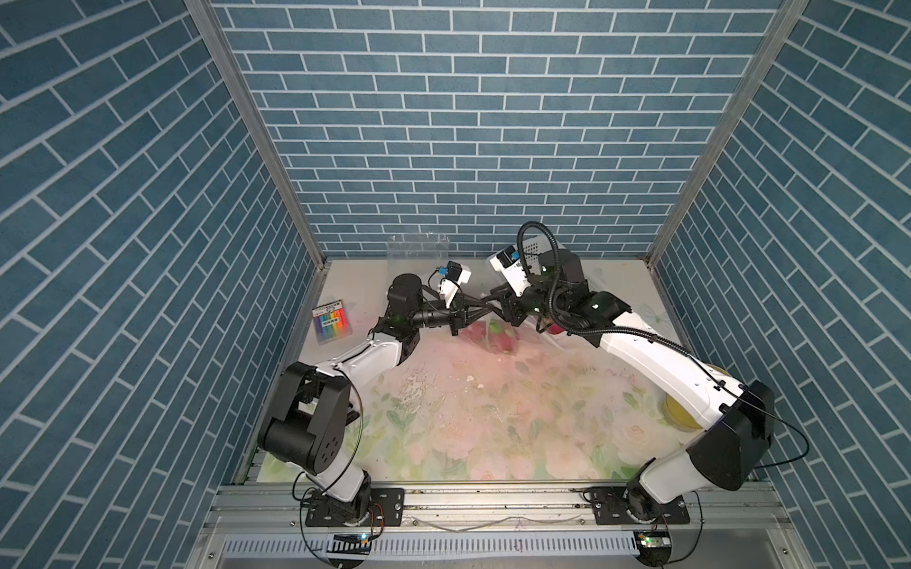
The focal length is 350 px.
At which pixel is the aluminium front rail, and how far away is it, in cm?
(446, 526), 73.6 cm
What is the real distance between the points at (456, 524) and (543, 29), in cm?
107.1
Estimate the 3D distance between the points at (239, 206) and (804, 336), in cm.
127.7
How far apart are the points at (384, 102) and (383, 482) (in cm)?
90.1
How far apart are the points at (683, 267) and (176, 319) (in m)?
1.314
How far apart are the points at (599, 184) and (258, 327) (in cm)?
103.5
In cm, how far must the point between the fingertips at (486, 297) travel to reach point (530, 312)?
12.6
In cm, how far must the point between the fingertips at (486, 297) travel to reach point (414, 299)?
16.0
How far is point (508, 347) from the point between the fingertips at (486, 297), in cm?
19.4
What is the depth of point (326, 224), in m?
1.157
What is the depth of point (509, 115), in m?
0.887
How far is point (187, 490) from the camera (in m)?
0.691
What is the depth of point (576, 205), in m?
1.096
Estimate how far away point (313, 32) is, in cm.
75.3
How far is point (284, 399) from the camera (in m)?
0.472
